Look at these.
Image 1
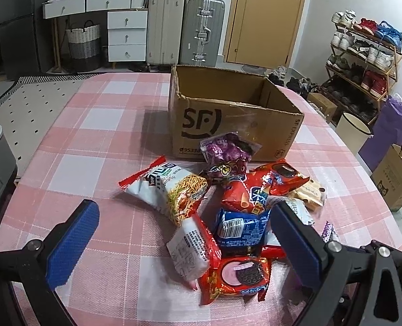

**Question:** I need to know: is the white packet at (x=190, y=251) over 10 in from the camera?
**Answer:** No

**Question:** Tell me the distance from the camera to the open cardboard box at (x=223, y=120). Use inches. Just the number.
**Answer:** 12.5

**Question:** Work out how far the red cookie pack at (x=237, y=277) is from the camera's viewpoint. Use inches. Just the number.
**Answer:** 8.0

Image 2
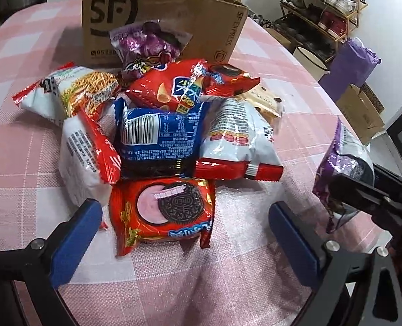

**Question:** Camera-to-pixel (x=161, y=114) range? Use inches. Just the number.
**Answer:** 5.7

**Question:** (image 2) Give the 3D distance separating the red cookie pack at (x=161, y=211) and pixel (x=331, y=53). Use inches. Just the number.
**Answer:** 81.5

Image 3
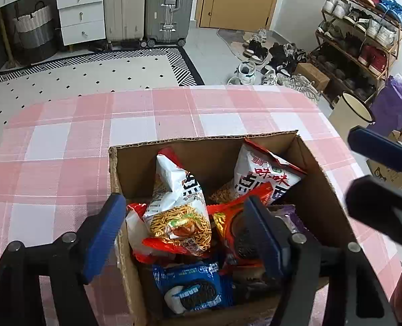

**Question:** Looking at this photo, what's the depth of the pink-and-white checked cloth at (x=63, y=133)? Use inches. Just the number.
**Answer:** 11.3

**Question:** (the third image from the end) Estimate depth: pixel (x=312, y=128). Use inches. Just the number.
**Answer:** 21.8

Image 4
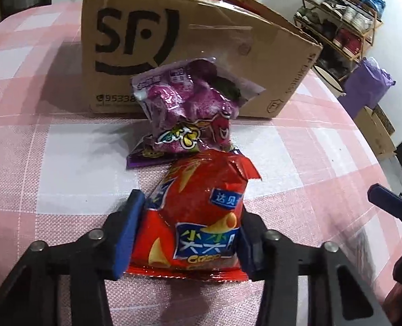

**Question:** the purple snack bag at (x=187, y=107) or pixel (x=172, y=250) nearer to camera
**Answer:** pixel (x=172, y=250)

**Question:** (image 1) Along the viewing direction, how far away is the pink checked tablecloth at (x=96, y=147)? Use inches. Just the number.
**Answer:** 14.4

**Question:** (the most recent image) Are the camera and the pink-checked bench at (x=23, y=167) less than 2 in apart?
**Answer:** No

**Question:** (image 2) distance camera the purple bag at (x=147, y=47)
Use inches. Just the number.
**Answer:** 8.1

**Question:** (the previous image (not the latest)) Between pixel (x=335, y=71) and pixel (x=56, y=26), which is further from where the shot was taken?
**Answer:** pixel (x=335, y=71)

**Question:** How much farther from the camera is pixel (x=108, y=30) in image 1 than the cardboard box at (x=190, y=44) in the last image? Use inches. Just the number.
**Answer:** 57.3

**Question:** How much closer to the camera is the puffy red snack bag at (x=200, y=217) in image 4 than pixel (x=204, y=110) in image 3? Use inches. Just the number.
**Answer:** 11.0

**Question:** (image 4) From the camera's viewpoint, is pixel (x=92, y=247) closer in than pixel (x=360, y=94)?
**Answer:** Yes

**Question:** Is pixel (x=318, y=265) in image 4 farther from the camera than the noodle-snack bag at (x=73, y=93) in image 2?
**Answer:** No

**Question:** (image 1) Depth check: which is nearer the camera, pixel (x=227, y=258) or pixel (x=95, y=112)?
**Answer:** pixel (x=227, y=258)

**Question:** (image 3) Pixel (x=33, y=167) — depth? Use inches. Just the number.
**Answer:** 9.4

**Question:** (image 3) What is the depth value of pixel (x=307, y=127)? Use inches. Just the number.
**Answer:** 15.6

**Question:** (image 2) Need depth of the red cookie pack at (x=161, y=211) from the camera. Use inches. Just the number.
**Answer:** 5.6

